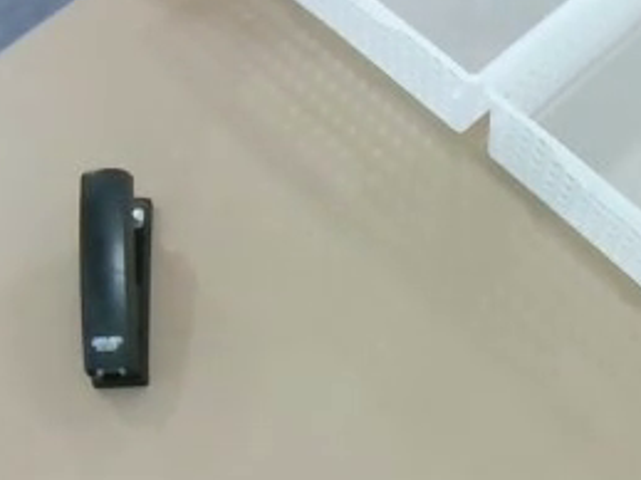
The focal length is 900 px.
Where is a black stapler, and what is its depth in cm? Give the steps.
Pixel: (112, 218)
Edge pixels: (116, 169), (116, 384)
Size in the image = 384 - 169 = 215 px
Real size ≈ 12.0 cm
Depth = focal length × real size / size in the image = 900 × 12.0 / 215 = 50.2 cm
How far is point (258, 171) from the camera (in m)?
0.56
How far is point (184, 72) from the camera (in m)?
0.58
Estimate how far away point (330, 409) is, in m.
0.50
